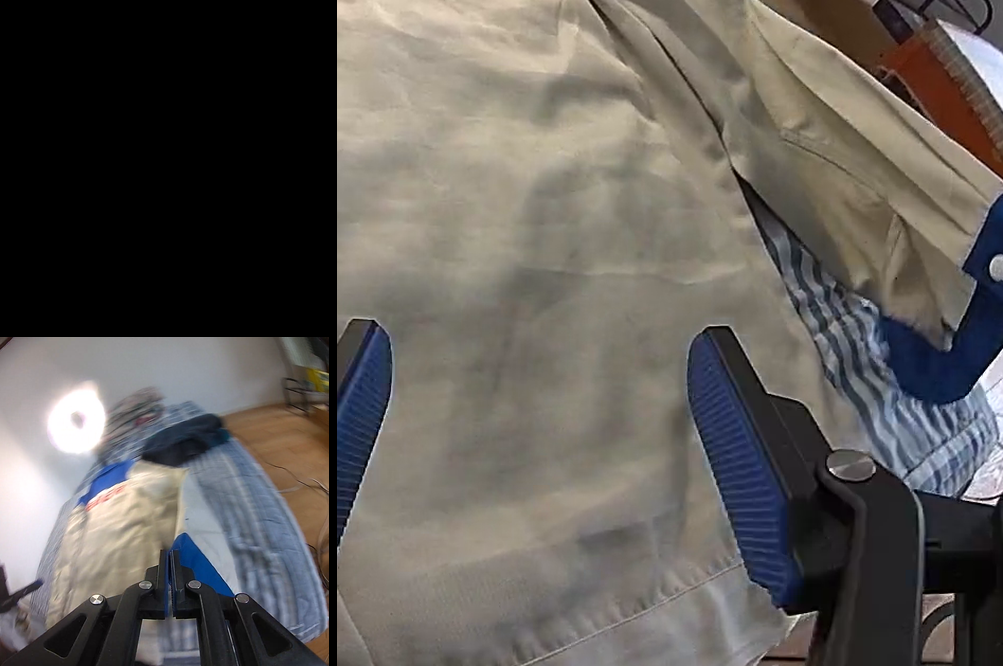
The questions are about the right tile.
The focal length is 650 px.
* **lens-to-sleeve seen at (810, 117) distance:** 34.9 cm
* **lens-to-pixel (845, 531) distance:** 8.0 cm
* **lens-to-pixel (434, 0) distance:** 28.2 cm
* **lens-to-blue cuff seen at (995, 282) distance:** 31.5 cm
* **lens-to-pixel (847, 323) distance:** 39.1 cm
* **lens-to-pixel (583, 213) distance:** 28.5 cm
